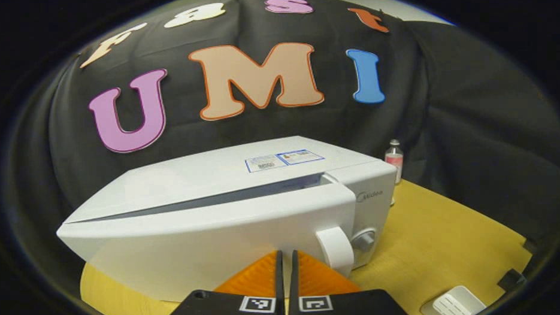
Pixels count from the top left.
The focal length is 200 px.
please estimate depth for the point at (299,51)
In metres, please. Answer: 0.512
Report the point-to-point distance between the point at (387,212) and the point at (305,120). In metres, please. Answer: 0.439
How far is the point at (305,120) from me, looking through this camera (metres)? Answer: 0.582
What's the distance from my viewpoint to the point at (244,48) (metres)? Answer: 0.488
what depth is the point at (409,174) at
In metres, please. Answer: 0.628
